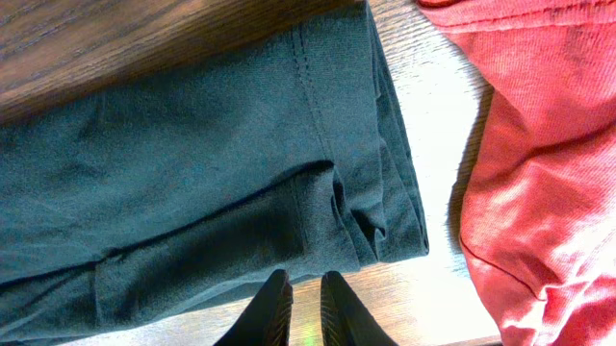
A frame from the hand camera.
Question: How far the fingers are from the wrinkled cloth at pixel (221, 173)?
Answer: 7.4 cm

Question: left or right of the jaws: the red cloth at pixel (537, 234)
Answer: right

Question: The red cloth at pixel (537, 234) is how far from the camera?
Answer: 14.4 cm

